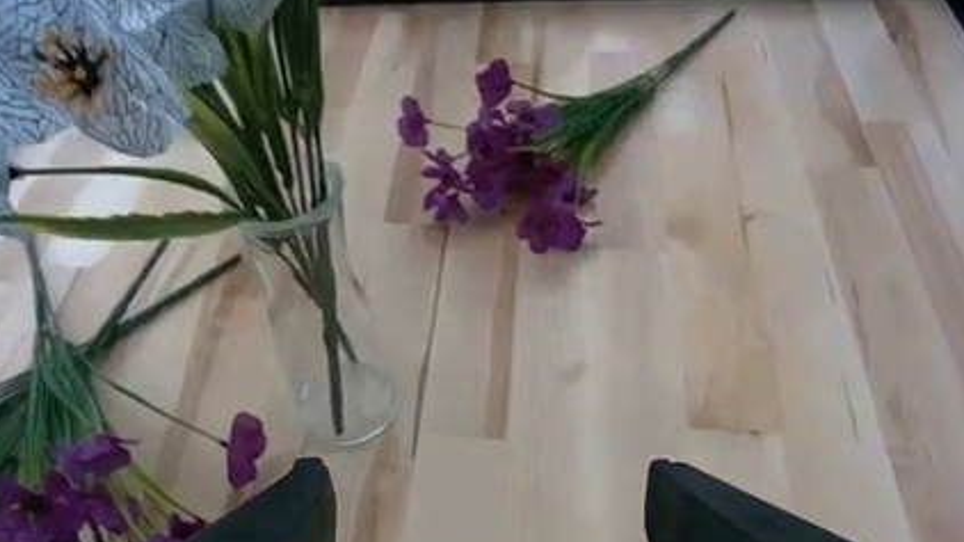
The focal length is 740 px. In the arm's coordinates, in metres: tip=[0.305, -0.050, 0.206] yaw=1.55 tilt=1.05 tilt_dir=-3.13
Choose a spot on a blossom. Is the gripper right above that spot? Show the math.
Blossom: at (245, 433)
Where the gripper would land: below the image
Error right in the image ≈ -0.108 m
Error up in the image ≈ 0.144 m
Image right, in the arm's axes = (cos(yaw), sin(yaw)) = (cos(1.55), sin(1.55)) = (0.021, 1.000)
Image up, in the arm's axes = (-sin(yaw), cos(yaw)) = (-1.000, 0.021)
Move = error right * image right + error up * image up = -0.108 * (0.021, 1.000) + 0.144 * (-1.000, 0.021) = (-0.146, -0.105) m
New position = tip + move = (0.305, -0.050) + (-0.146, -0.105) = (0.159, -0.155) m
Distance to move = sqrt((-0.146)^2 + (-0.105)^2) = 0.180 m
Lined up (within 0.02 m)? 0.180 >= 0.02, so no
